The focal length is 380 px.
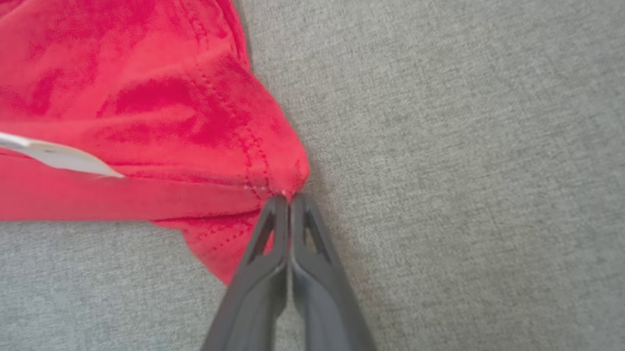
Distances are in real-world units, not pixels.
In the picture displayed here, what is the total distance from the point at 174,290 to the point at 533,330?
0.109 metres

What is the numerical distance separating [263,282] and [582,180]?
89mm

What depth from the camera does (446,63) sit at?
0.123 metres

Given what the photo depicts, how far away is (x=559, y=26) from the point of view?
4.60 inches

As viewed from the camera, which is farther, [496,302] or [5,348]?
[5,348]

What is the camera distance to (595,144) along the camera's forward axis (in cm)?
10.1

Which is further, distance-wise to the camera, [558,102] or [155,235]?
[155,235]

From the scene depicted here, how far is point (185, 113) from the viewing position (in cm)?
14.2

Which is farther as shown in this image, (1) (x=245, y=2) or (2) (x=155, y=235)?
(1) (x=245, y=2)

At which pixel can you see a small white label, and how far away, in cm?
(44, 153), 14.6 cm

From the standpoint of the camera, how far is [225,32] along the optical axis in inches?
6.06

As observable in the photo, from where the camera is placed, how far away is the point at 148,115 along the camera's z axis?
0.476 feet

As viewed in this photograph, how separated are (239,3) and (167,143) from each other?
72 millimetres

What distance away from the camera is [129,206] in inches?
5.44

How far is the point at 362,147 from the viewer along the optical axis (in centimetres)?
12.1

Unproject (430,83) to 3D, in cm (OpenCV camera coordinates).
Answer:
(3.8, -3.0, 12.3)

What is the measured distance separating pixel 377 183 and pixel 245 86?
0.062 meters

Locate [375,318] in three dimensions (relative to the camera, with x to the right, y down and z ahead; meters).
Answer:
(0.018, 0.041, 0.105)
